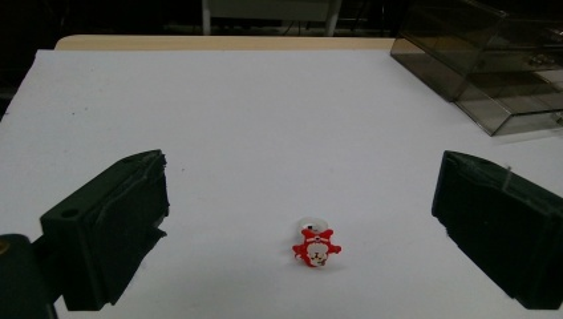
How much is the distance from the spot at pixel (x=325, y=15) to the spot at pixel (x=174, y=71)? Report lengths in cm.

Around 160.1cm, point to point.

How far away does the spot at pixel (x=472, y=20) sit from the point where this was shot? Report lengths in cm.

32.1cm.

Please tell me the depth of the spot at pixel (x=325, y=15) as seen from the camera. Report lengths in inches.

About 66.6in.

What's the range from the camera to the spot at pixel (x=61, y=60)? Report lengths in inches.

Maybe 12.3in.

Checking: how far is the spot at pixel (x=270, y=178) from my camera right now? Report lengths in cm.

22.9cm, roughly.

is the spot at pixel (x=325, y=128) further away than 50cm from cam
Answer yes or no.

no

